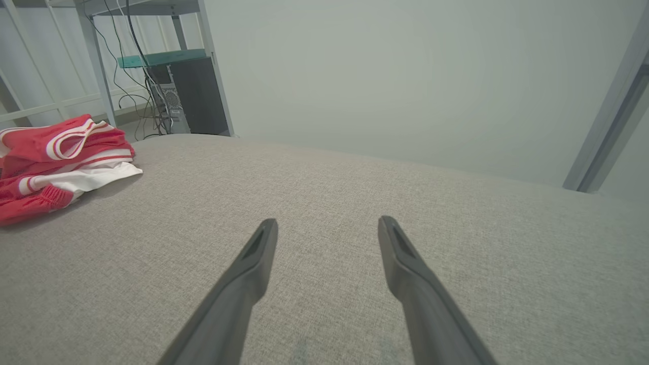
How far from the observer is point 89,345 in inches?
5.76

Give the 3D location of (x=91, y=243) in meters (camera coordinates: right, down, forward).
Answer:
(-0.219, 0.058, 0.227)

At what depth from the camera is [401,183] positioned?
0.295m

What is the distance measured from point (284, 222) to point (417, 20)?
475 millimetres

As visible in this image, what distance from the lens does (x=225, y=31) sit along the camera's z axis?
639 millimetres

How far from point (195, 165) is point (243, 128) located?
1.427 ft

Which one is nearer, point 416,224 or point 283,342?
point 283,342

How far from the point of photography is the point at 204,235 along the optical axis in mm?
222

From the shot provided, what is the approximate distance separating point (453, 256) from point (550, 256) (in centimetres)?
7.7

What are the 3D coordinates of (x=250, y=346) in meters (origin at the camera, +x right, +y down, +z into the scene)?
(-0.042, 0.093, 0.139)

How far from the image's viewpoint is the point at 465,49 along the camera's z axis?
0.467 metres

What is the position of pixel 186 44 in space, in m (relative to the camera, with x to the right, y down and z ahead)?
(-0.710, -0.702, 1.266)

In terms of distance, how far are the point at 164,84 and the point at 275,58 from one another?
711mm

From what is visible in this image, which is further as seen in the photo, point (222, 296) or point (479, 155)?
point (479, 155)

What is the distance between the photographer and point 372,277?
6.84 inches

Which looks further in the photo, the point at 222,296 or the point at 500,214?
the point at 500,214

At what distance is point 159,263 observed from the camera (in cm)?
19.6

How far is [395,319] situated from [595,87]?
0.565 m

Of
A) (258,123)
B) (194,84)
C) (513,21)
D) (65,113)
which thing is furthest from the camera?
(65,113)

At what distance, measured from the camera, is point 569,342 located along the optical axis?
0.133 m

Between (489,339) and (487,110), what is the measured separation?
494 mm

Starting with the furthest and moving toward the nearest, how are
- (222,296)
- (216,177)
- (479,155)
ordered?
(479,155)
(216,177)
(222,296)

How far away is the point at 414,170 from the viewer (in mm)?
334
